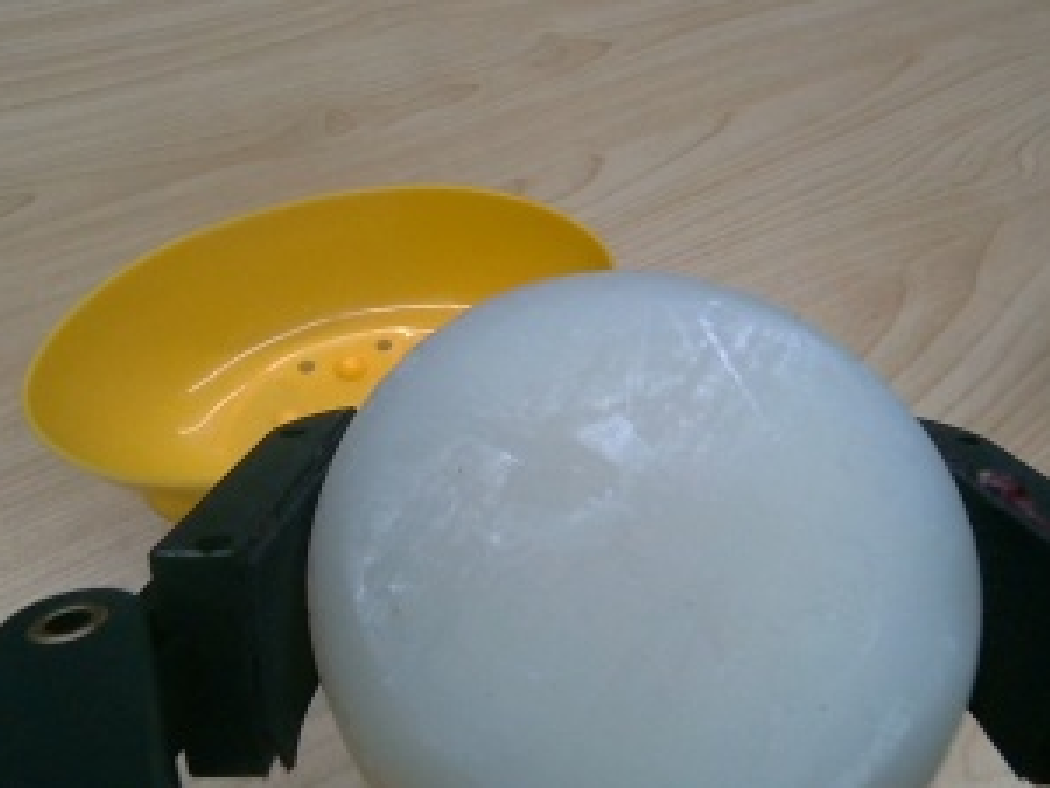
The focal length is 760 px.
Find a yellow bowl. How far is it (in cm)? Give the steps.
Pixel: (246, 334)
Opposite edges: (54, 449), (495, 192)
Size in the image = √((495 − 54)² + (449 − 192)²) = 510 px
Physical size ≈ 11.2 cm
Distance = focal length × physical size / size in the image = 760 × 11.2 / 510 = 16.7 cm
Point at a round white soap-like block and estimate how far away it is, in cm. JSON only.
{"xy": [649, 576], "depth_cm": 6.6}
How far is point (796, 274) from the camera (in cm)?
26.4
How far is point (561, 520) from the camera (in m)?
0.068
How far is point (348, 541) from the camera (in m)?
0.071
